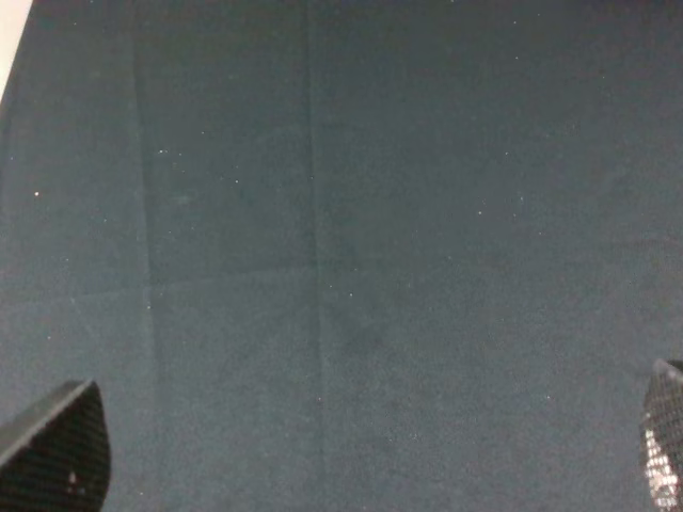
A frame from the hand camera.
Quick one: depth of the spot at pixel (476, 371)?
About 0.338 meters
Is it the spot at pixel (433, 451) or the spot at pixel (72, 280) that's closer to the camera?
The spot at pixel (433, 451)
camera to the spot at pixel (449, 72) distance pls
About 0.449 meters
